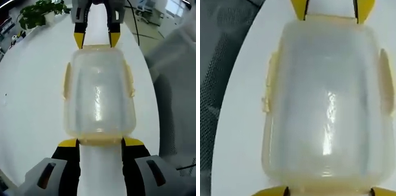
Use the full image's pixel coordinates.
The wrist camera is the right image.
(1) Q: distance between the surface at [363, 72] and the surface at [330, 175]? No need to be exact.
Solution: 15 centimetres.
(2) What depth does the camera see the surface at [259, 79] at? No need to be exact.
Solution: 24 centimetres.
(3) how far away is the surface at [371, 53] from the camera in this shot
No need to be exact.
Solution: 23 centimetres.
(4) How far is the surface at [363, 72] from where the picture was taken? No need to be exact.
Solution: 22 centimetres.
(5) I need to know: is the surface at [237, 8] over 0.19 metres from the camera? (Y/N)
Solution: Y.
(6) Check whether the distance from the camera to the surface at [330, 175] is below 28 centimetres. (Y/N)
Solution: Y.
